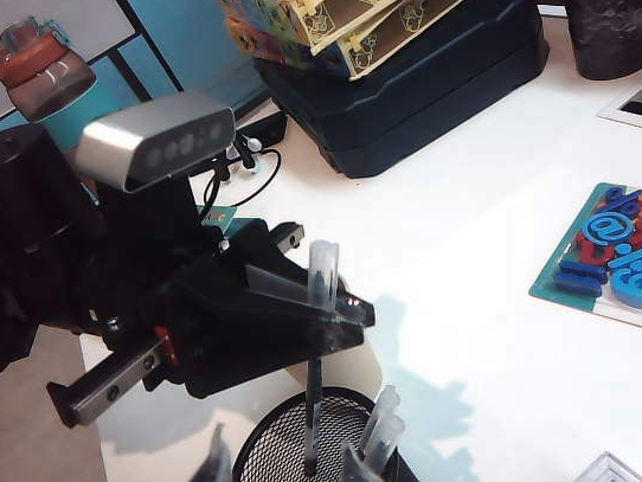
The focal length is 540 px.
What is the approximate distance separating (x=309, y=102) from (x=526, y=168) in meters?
0.245

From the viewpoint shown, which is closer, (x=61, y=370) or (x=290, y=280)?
(x=290, y=280)

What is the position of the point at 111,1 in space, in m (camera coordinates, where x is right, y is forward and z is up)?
(-0.847, 2.227, 0.971)

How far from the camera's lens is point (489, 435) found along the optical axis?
0.336 metres

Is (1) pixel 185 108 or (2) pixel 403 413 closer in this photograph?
(1) pixel 185 108

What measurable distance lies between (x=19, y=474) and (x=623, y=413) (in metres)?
1.819

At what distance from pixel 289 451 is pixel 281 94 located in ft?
1.739

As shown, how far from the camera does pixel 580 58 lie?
56.1 centimetres

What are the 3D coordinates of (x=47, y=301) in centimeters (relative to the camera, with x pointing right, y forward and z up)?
(-14.4, 29.0, -3.2)

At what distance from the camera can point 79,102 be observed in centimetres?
66.7

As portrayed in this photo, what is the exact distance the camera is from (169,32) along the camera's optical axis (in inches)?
103.56

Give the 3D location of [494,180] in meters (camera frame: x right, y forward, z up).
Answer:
(0.165, 0.511, 0.057)

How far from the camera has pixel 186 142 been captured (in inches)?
9.19

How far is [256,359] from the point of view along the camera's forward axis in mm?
248

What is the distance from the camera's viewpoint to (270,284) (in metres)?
0.262

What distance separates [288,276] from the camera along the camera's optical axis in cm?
25.9

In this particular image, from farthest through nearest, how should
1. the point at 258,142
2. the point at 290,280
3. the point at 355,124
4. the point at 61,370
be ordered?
the point at 61,370, the point at 258,142, the point at 355,124, the point at 290,280

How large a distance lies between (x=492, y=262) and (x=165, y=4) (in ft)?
8.419

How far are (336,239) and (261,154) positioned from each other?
272mm

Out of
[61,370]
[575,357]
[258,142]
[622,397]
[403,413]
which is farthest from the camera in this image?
[61,370]

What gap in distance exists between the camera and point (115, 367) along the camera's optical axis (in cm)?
22.7

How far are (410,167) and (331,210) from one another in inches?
3.87

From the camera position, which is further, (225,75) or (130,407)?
(225,75)
